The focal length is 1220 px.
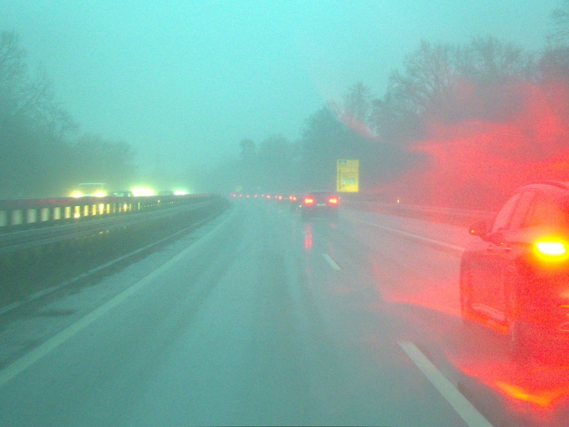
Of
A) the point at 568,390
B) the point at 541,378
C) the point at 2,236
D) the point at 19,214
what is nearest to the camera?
the point at 568,390

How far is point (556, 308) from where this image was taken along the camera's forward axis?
8960 millimetres

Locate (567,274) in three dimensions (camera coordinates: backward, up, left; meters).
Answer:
(-9.06, -0.45, -2.10)

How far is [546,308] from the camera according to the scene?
29.9 ft

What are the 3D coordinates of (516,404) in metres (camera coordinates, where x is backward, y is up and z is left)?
(-8.98, -1.40, -1.71)

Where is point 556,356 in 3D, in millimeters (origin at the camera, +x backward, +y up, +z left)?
(-9000, -1047, -2008)

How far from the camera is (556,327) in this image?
9004 mm

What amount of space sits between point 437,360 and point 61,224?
14.7m

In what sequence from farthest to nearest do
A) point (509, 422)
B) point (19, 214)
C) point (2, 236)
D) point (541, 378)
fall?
point (19, 214) → point (2, 236) → point (541, 378) → point (509, 422)

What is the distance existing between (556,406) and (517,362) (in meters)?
2.11

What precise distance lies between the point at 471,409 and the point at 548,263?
119 cm

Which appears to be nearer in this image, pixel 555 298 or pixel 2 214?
pixel 555 298

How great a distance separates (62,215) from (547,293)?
16392mm

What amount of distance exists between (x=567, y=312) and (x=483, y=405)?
1042mm

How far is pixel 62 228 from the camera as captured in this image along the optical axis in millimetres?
24541

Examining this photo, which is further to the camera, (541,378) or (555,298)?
(541,378)

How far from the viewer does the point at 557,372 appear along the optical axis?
29.6 feet

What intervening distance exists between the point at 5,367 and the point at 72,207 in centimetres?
1542

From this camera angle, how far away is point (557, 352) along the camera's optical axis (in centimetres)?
903

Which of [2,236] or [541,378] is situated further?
[2,236]

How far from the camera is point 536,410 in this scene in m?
8.93

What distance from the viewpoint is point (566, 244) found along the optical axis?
9.01m

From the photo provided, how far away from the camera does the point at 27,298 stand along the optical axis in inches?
625
